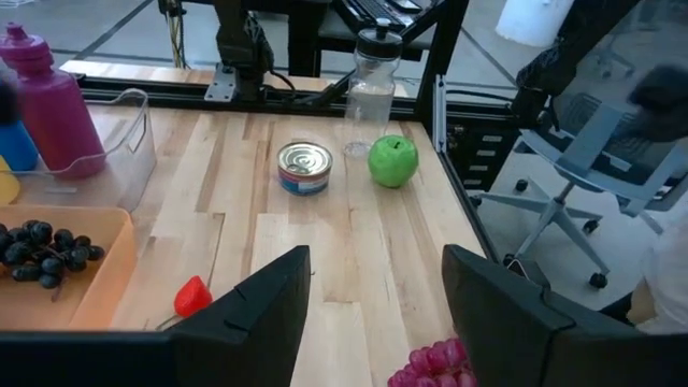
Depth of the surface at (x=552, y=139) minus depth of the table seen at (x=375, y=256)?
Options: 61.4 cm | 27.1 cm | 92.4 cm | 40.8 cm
92.4 cm
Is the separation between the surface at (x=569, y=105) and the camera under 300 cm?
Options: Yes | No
Yes
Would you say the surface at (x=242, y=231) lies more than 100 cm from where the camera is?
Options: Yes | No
No
